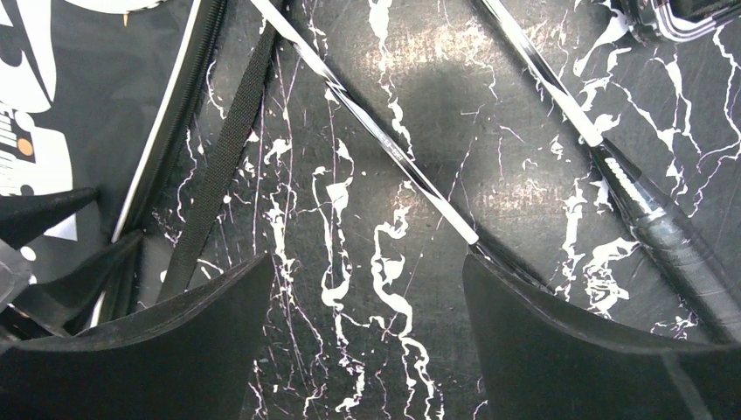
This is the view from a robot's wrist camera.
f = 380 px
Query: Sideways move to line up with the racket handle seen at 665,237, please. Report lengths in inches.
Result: Right: 6.3 inches
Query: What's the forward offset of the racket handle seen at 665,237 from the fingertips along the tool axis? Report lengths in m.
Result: 0.039 metres
